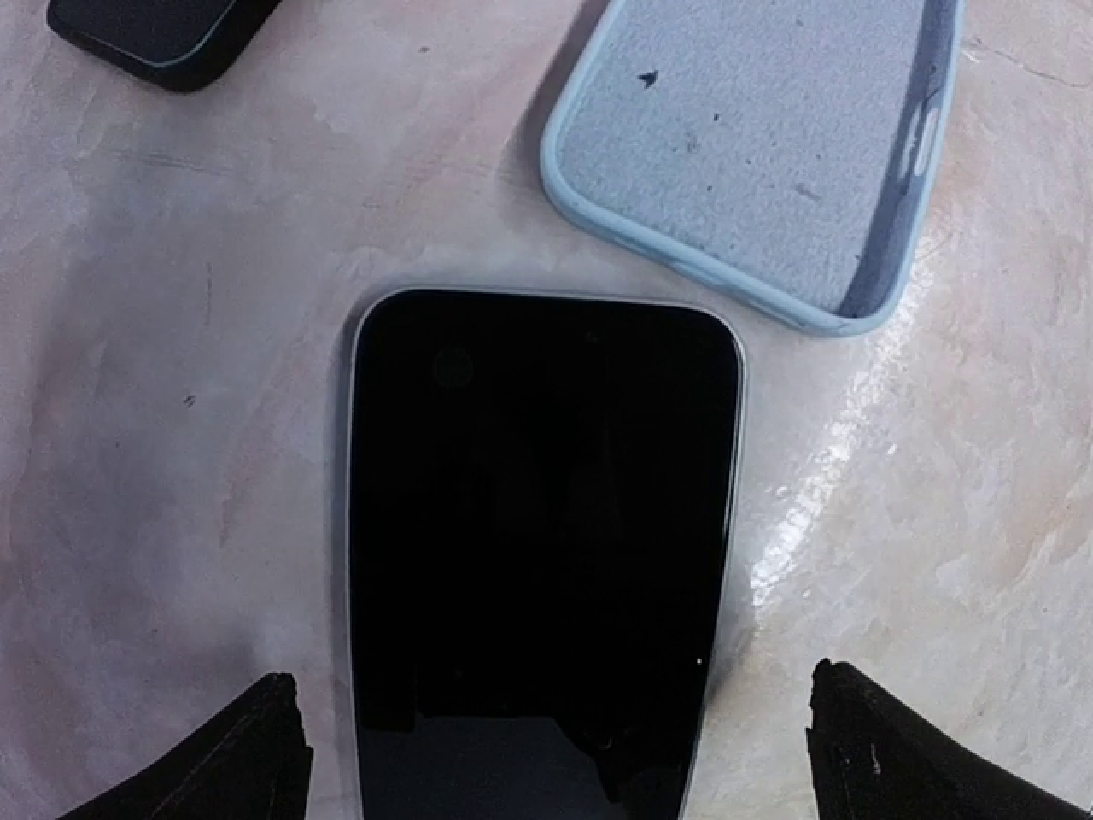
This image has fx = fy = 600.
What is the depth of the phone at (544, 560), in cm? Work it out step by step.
Physical size ~ 7.0 cm
Edges: (349, 552), (725, 569)
Size in the image = sqrt((725 - 349)**2 + (569 - 552)**2) = 376 px
Distance from the camera = focal length * physical size / size in the image = 600 * 7.0 / 376 = 11.2 cm
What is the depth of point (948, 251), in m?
0.12
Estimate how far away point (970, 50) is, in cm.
11.3
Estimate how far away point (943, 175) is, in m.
0.11
